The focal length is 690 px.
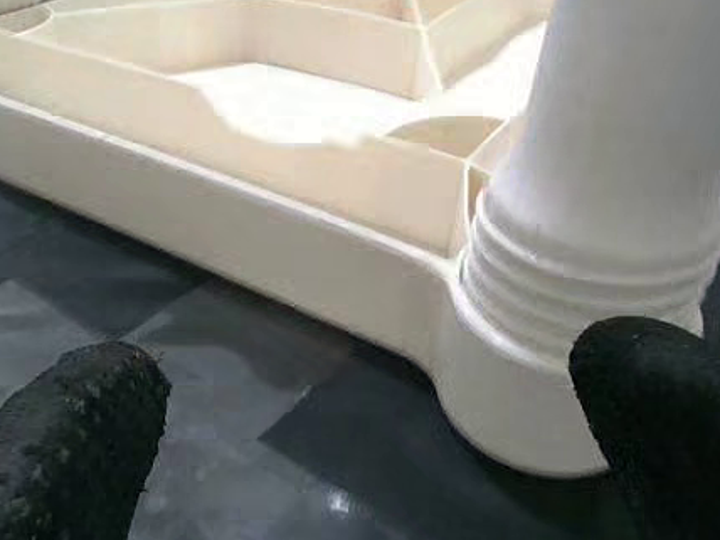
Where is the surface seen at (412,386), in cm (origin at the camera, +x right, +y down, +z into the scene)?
(1.2, 2.8, 15.9)

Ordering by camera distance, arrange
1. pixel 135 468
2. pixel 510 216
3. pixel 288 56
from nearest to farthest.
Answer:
pixel 135 468 < pixel 510 216 < pixel 288 56

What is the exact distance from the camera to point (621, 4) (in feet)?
0.336

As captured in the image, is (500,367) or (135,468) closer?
(135,468)

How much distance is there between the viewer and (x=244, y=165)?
0.192 meters

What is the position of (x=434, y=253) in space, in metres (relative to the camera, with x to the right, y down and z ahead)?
(0.018, -0.004, 0.164)

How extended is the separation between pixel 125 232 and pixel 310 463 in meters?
0.104

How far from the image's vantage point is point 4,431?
0.065m

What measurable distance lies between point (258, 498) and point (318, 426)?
0.022 m

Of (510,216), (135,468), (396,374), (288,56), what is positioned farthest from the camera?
(288,56)

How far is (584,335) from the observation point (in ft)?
0.321

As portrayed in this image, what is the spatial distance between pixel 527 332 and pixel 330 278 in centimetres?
5.7

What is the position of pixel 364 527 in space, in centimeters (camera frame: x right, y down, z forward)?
(0.1, 5.1, 13.0)

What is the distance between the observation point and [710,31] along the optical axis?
0.100m

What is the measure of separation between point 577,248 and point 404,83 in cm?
18.5

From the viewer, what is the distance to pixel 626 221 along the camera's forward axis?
11.7 centimetres

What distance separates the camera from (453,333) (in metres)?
0.143

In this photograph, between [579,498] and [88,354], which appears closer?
[88,354]

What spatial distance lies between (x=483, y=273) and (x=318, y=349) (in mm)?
54

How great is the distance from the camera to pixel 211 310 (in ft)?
0.589

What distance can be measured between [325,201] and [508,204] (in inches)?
2.57

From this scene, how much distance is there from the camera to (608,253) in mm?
118

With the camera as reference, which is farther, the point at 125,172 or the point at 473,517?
the point at 125,172
